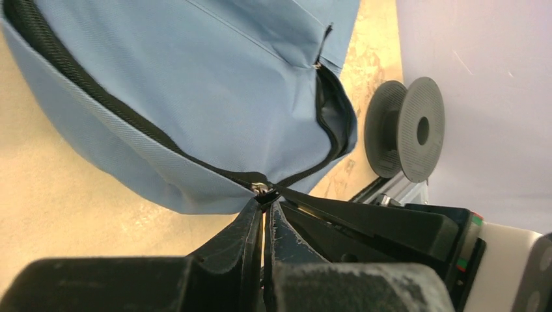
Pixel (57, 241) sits 0.24m from the camera.
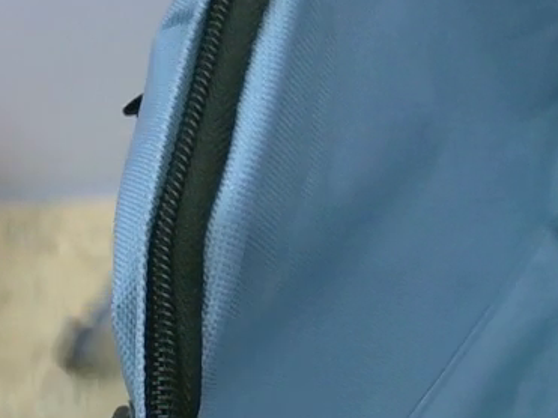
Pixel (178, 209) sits 0.11m from the camera.
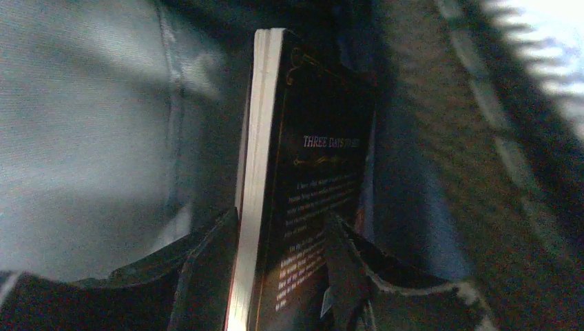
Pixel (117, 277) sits 0.07m from the camera.
